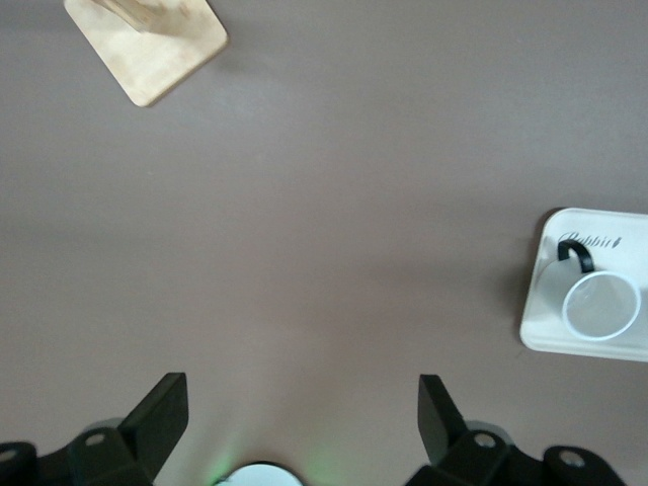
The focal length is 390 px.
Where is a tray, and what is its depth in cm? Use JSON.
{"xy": [615, 237], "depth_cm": 55.8}
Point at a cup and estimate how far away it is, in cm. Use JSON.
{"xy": [597, 303], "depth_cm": 56.2}
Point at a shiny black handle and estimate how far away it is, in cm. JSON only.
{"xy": [565, 245], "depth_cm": 52.9}
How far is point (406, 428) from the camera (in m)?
0.654
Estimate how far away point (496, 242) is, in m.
0.570
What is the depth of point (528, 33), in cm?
50.1
